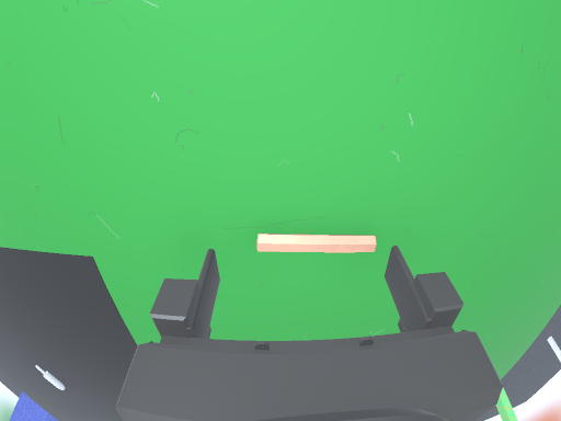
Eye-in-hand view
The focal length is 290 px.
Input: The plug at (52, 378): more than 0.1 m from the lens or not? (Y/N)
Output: Y.
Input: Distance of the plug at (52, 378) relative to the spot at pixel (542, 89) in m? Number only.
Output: 0.529
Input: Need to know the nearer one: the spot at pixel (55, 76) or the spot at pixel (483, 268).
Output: spot at pixel (55, 76)
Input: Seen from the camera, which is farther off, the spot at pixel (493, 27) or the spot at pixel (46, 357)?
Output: spot at pixel (46, 357)
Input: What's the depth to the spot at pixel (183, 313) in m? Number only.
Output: 0.090
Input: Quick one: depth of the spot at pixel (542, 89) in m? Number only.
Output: 0.099
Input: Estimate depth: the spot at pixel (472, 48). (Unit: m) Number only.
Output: 0.094
